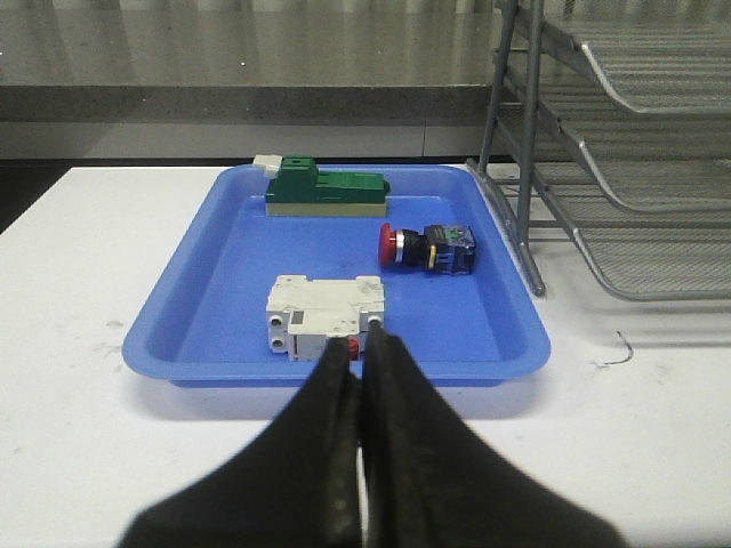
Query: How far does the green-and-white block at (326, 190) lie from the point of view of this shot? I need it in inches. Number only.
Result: 21.3
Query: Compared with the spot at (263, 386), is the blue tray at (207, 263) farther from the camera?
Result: yes
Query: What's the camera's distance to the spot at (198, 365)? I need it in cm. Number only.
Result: 32.2
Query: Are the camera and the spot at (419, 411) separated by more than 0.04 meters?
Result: yes
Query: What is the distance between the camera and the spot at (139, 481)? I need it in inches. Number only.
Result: 11.5
